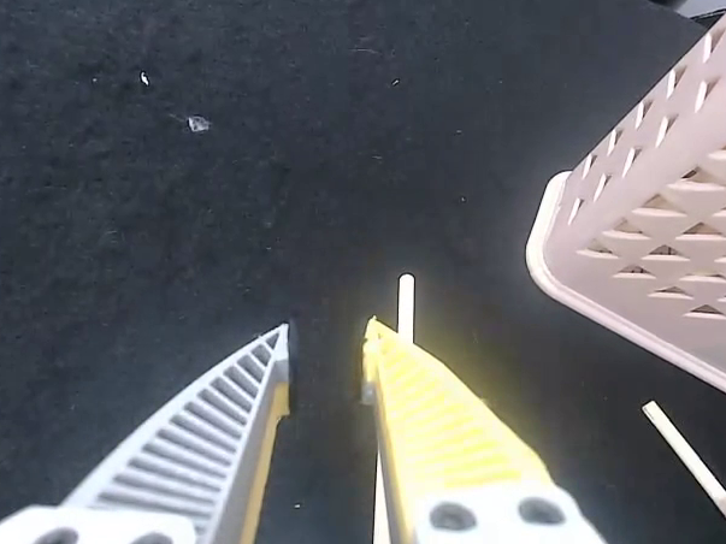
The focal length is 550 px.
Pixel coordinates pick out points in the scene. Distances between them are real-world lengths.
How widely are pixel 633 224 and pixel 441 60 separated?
0.137 m

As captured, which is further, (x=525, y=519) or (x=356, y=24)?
(x=356, y=24)

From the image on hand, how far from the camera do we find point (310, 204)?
221 mm

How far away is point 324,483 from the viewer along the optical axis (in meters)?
0.178

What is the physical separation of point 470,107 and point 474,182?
0.044m

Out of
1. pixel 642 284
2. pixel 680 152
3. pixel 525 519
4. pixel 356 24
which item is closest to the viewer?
pixel 525 519

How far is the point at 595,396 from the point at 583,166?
0.096 meters

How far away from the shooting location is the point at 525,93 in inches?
11.04

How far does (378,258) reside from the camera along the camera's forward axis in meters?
0.218

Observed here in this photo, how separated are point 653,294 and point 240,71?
0.191m

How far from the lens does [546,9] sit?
12.39 inches

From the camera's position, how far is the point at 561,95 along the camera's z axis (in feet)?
0.939

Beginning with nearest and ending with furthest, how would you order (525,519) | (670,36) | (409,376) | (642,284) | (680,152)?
1. (525,519)
2. (409,376)
3. (680,152)
4. (642,284)
5. (670,36)

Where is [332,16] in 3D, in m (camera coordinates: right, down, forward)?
(-0.015, -0.126, 0.268)

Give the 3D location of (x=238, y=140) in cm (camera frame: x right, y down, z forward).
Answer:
(-5.1, -5.5, 22.5)

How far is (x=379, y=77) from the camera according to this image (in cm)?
25.9

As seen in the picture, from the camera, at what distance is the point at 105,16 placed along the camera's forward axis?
233 millimetres

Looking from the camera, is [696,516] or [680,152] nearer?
[680,152]

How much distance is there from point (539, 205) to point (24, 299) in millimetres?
209

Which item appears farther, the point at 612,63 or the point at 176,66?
the point at 612,63

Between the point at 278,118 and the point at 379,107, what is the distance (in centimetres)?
4.8

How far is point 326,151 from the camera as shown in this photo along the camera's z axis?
234 mm

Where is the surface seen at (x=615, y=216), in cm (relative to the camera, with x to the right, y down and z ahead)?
(8.6, -1.9, 18.9)
